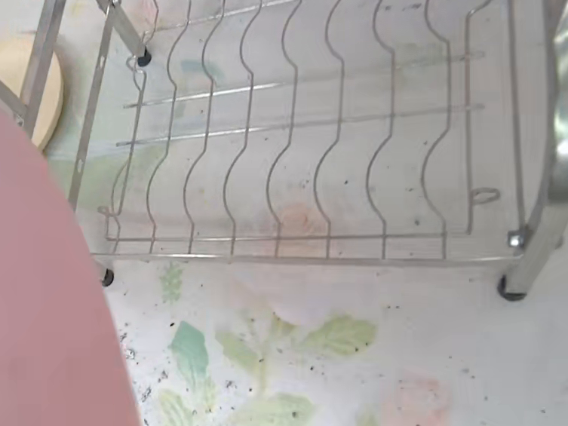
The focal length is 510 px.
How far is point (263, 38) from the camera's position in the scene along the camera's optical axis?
50.8cm

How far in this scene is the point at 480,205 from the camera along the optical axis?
16.24 inches

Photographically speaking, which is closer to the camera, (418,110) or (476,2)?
(418,110)

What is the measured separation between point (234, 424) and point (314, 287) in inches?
4.50

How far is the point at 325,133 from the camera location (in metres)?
0.457

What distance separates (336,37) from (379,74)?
5.4 centimetres

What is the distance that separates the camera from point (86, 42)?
0.562m

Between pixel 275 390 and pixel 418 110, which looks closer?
pixel 275 390

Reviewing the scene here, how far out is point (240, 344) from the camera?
403 millimetres

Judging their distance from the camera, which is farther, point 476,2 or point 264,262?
point 476,2

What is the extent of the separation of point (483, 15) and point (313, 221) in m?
0.195

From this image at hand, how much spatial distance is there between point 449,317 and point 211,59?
0.301m

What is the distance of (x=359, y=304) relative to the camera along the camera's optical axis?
0.400 m

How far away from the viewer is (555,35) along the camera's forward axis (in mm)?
278

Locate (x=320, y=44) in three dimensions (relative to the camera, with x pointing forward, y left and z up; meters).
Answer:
(0.491, -0.024, 0.137)

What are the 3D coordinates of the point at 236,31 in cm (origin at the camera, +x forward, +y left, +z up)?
(51.8, 5.2, 16.4)

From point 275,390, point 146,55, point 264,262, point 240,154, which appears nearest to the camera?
point 275,390

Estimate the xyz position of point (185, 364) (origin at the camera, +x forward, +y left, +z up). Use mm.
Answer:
(403, 81, -116)

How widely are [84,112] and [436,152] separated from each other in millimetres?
337

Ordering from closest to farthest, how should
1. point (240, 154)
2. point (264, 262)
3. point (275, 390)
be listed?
point (275, 390) → point (264, 262) → point (240, 154)

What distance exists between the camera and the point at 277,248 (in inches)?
16.79

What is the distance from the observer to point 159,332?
0.417 metres

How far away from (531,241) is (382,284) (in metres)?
0.115
